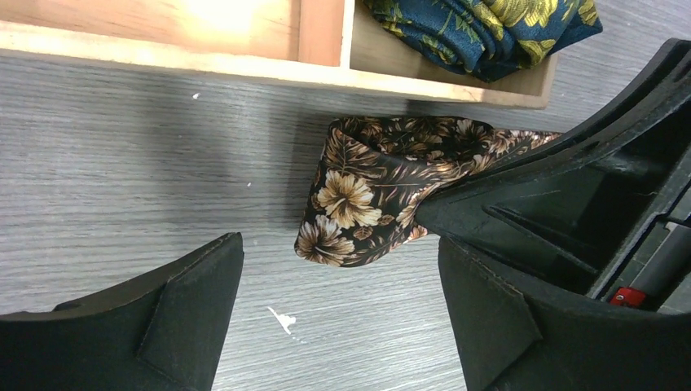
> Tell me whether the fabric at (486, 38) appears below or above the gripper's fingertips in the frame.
above
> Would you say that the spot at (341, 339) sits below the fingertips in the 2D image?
yes
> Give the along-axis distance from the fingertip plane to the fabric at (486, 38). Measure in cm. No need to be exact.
5cm
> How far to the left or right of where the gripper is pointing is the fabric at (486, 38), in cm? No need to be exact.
right by 6cm
